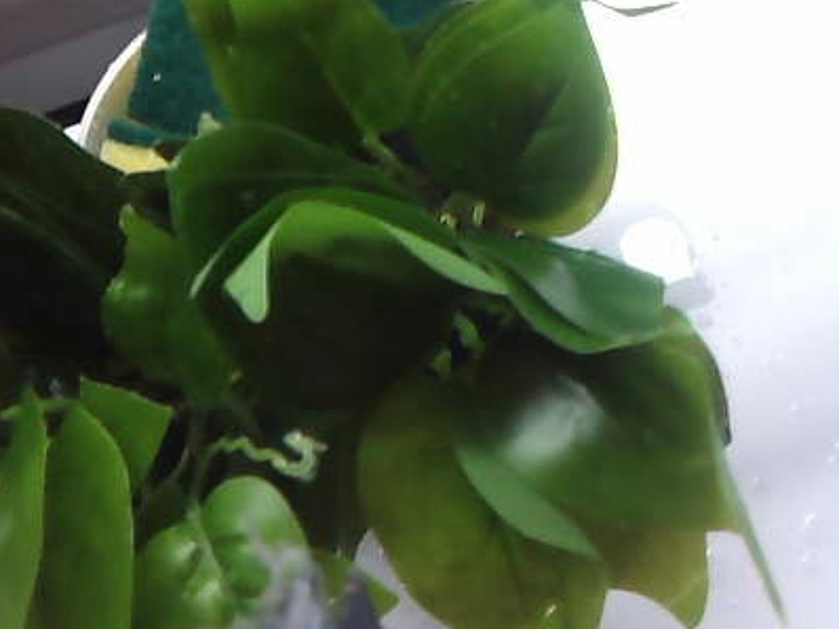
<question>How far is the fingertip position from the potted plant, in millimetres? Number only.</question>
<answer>95</answer>
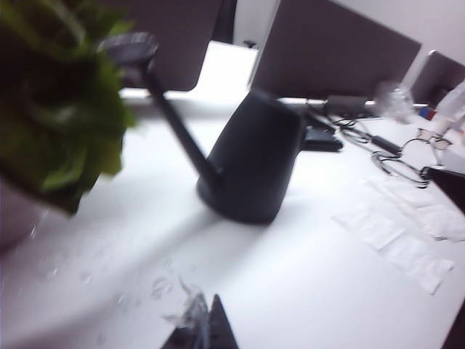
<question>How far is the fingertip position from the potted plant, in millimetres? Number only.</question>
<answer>140</answer>
